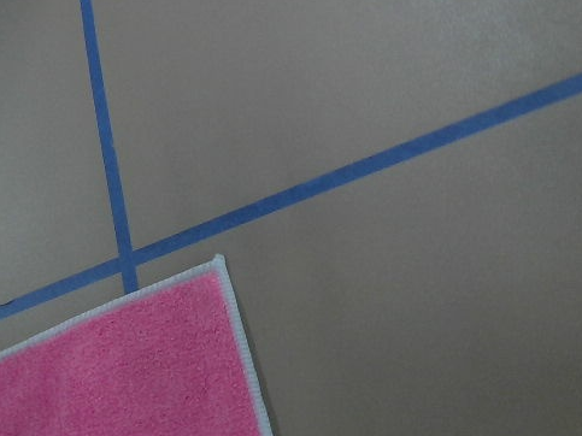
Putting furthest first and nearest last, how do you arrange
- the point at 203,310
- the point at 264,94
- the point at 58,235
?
the point at 58,235, the point at 264,94, the point at 203,310

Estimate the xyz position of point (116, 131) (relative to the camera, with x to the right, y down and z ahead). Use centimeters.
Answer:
(-11.4, -5.6, 35.8)

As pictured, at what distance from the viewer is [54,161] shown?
370 millimetres

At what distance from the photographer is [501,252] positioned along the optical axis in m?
0.263

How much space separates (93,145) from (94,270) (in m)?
0.085

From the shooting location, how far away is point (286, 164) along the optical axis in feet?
1.020

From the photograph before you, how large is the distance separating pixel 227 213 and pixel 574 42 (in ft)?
0.651

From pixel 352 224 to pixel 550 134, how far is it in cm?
10.4

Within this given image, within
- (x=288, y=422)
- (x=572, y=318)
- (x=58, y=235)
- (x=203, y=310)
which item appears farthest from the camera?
(x=58, y=235)

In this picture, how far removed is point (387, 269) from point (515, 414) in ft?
0.272

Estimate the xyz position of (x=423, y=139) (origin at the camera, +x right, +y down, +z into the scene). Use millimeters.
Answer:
(68, -41, 289)

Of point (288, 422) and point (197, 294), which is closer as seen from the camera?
point (288, 422)

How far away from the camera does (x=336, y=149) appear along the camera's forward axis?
30.3 cm

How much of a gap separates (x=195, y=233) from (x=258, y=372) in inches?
3.38

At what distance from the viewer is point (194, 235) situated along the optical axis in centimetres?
31.8

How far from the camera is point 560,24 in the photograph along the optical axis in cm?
27.9

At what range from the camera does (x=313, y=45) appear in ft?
1.063

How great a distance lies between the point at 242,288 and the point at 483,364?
12.4 centimetres

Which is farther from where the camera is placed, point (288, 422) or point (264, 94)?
point (264, 94)

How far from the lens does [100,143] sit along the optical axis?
360 mm

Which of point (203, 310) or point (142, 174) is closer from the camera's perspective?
point (203, 310)

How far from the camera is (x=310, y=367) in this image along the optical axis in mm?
280

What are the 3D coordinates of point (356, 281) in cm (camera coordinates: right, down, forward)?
(3.2, 3.2, 28.2)
